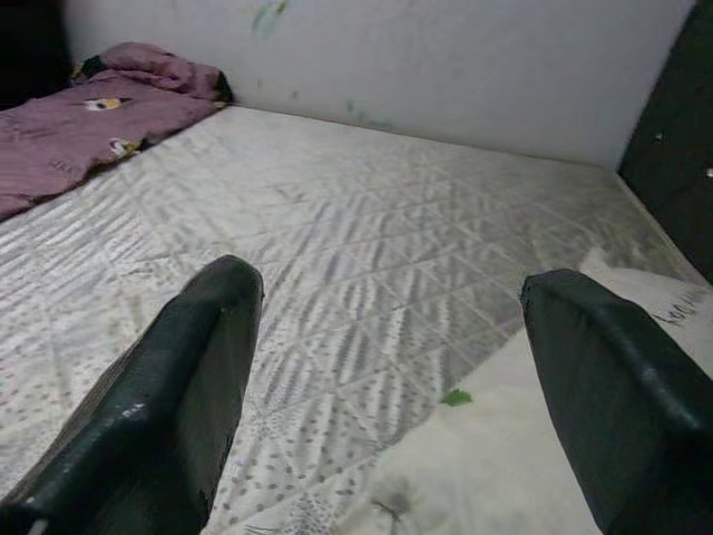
depth to point (107,217) = 0.86 m
range to the small green scrap at (456,397) = 0.45 m
true distance point (472,195) to point (358,362) = 0.65 m
foreground pick, point (387,410) vs point (192,169) = Point (387,410)
point (257,507) vs point (281,232) closest = Point (257,507)
3D distance between point (387,410) and the small green scrap at (456,397) = 0.14 m
